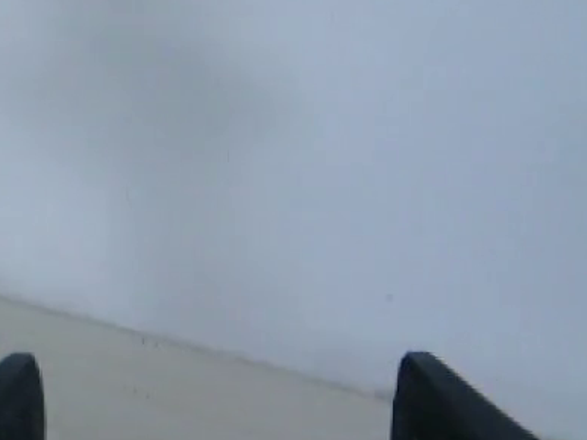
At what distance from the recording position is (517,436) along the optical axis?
9.7 cm

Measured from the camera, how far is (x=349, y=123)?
15.73 inches

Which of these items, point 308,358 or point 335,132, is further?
point 308,358

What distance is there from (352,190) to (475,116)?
7.6 cm

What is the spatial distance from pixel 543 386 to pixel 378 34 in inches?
8.54

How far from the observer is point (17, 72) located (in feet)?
1.446

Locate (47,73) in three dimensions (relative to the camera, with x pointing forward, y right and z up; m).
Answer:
(0.435, -0.147, 0.088)

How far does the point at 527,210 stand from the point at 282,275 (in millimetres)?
142

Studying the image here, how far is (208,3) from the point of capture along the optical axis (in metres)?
0.391

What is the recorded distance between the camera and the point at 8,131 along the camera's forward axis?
461 mm

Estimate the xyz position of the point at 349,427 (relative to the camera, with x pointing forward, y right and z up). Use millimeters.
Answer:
(435, 31, -118)

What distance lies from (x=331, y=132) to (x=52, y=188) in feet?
0.624

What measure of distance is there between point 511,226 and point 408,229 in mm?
52

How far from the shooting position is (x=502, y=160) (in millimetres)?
387

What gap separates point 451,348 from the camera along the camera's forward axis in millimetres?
441

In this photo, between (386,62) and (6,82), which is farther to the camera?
(6,82)

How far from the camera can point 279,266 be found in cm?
44.9

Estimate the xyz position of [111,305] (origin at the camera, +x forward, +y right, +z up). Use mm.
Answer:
(499, -123, -58)

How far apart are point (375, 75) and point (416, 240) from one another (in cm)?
9.5

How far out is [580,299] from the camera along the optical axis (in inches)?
16.08
